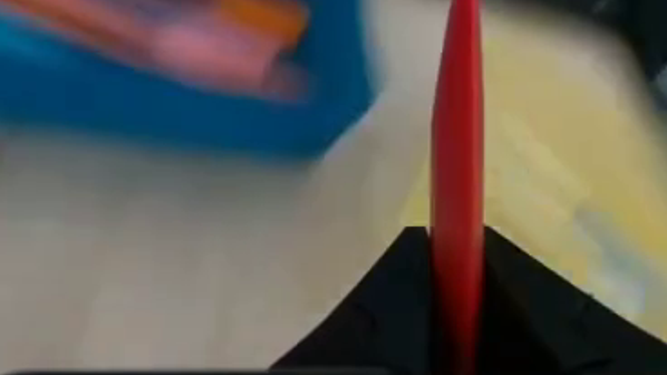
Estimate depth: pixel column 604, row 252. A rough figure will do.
approximately 39 cm
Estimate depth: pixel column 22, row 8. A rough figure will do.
approximately 32 cm
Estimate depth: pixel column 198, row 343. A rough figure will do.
approximately 27 cm
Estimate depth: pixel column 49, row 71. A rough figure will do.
approximately 26 cm
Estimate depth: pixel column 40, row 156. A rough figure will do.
approximately 28 cm
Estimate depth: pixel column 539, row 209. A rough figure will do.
approximately 38 cm
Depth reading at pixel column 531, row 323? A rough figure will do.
approximately 7 cm
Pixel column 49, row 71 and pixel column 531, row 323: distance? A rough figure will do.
approximately 25 cm
